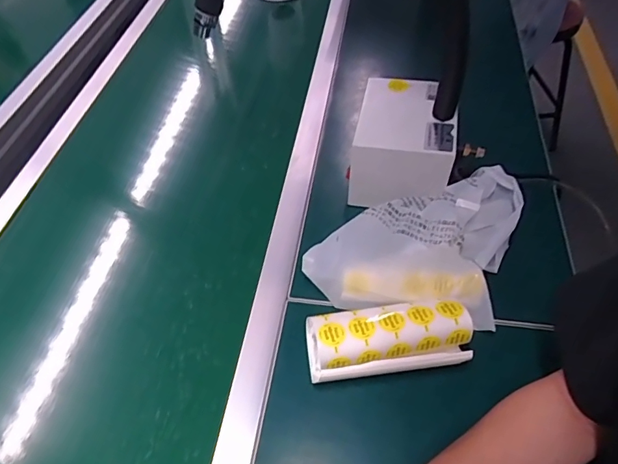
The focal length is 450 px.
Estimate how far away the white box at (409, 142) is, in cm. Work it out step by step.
Edge pixels: (376, 77), (376, 206)
Actual span ≈ 17.8 cm
Apparent span = 206 - 77 = 129 px
Depth = focal length * actual span / apparent span = 450 * 17.8 / 129 = 62.1 cm
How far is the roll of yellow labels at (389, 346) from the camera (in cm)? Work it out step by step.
Edge pixels: (306, 350), (473, 329)
Actual span ≈ 18.2 cm
Apparent span = sqrt((473 - 306)^2 + (350 - 329)^2) = 168 px
Depth = focal length * actual span / apparent span = 450 * 18.2 / 168 = 48.8 cm
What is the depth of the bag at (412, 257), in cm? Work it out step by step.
Edge pixels: (304, 254), (504, 254)
Actual span ≈ 25.3 cm
Apparent span = 504 - 304 = 200 px
Depth = focal length * actual span / apparent span = 450 * 25.3 / 200 = 56.9 cm
